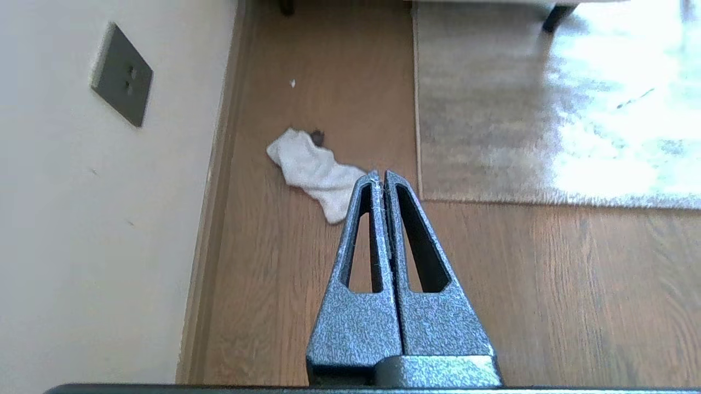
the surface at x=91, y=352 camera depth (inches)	15
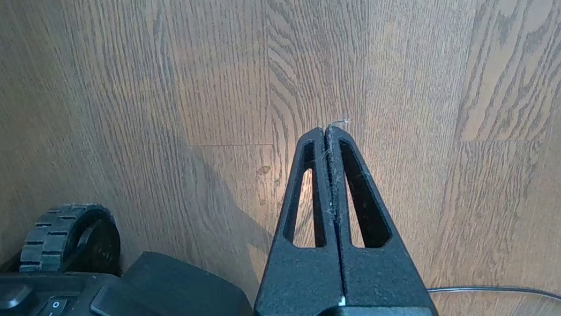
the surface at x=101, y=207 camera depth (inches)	21
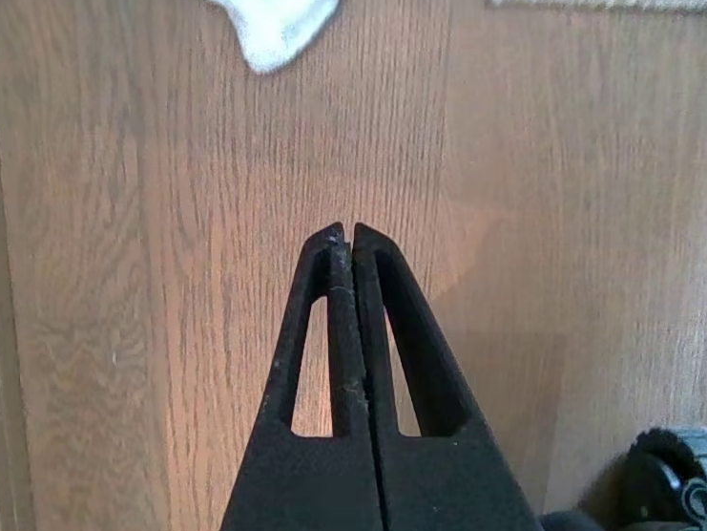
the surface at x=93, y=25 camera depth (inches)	19
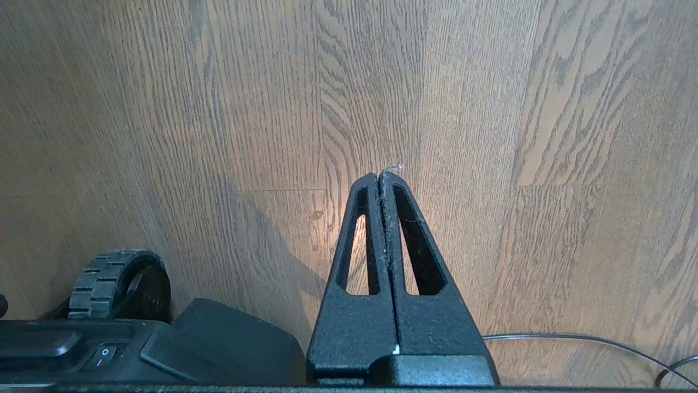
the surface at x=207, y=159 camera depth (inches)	19
